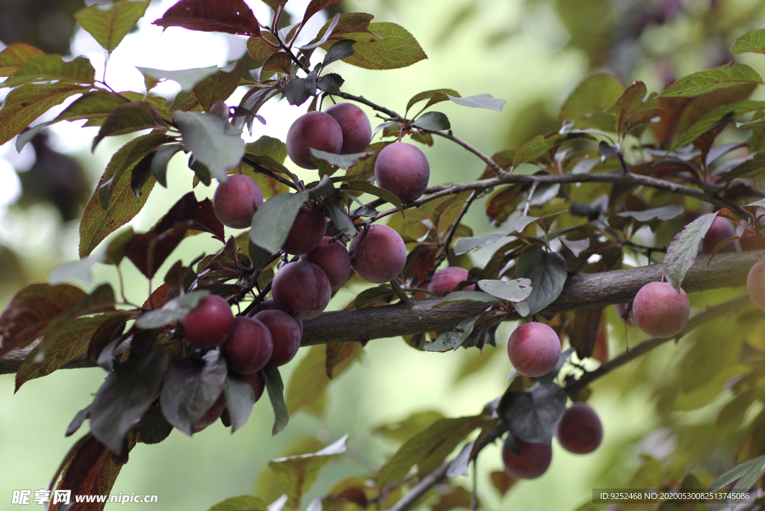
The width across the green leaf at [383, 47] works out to 2.8 cm.
